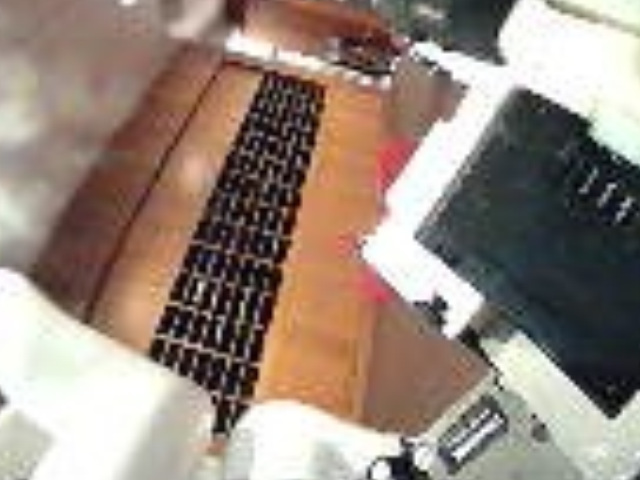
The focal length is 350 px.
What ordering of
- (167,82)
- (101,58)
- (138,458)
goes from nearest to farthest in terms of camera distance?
(138,458) → (101,58) → (167,82)

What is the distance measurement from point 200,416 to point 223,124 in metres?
3.922

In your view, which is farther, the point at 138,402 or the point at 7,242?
the point at 7,242

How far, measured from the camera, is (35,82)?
203.4cm

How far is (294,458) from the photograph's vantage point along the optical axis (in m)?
0.226

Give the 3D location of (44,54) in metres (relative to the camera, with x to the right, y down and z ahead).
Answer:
(-2.056, -1.377, 2.013)

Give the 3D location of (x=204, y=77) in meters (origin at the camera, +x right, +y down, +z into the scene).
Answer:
(-1.410, -1.999, 4.016)

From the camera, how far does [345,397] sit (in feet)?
9.154

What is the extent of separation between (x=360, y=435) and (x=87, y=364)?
0.208 m

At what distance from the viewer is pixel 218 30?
15.482 ft

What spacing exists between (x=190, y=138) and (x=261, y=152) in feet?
2.555

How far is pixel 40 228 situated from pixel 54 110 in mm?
1052

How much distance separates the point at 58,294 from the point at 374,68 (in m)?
4.567

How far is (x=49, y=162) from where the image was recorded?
2.512 metres

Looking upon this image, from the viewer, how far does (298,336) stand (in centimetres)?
295.0

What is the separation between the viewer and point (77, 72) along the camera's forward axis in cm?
245.9

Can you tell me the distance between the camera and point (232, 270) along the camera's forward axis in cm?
317.4

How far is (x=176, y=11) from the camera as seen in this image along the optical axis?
3.550m

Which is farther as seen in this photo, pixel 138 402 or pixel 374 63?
pixel 374 63

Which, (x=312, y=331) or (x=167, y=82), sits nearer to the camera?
(x=312, y=331)

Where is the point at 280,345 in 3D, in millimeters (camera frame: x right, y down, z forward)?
(-321, 875, 2883)

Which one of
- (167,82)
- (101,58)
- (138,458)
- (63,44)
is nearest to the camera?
(138,458)

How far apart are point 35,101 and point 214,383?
2.657 meters
